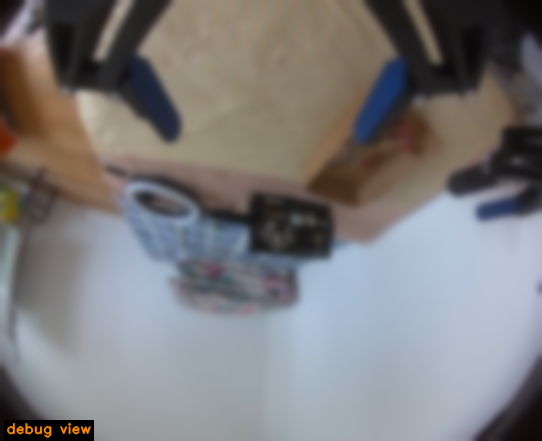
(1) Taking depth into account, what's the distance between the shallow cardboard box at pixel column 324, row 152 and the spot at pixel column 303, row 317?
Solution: 105.8 centimetres
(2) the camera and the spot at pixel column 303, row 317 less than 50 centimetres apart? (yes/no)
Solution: No.
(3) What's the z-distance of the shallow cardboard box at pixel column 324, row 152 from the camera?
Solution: About 35.8 centimetres from the camera.
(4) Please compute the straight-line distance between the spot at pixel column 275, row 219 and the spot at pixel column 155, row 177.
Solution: I get 34.0 centimetres.
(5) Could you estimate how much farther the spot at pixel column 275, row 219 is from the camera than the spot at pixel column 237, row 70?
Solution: That's about 27.5 centimetres.
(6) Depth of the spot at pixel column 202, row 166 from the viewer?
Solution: It's about 46.0 centimetres away.
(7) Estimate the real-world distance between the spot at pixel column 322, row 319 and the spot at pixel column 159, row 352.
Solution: Estimated: 125.0 centimetres.
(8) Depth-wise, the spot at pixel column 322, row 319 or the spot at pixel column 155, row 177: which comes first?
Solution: The spot at pixel column 155, row 177, by the look of it.
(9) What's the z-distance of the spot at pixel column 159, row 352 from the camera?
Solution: Around 112.4 centimetres.
